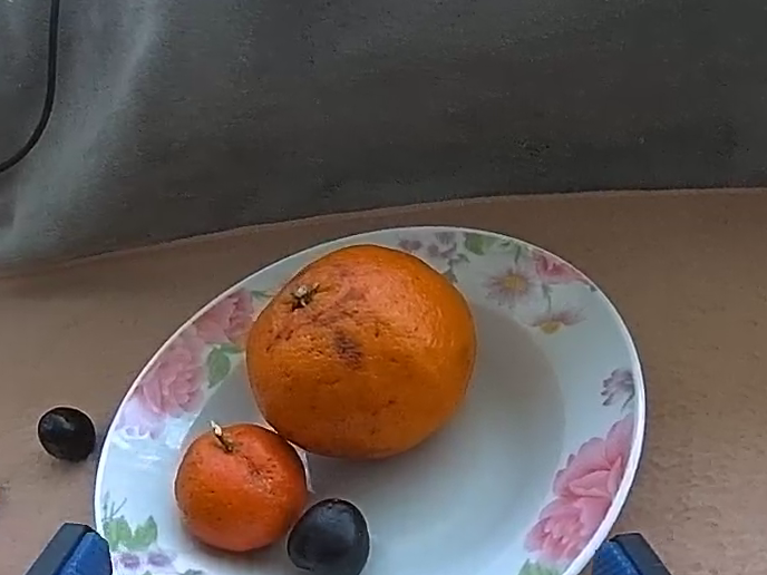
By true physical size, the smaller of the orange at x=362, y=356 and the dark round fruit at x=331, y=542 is the dark round fruit.
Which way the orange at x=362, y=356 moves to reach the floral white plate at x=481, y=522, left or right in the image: right.
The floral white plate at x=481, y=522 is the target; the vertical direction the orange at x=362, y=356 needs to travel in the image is down.
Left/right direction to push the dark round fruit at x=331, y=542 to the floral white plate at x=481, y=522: right.
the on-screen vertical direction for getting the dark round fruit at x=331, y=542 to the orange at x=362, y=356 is up
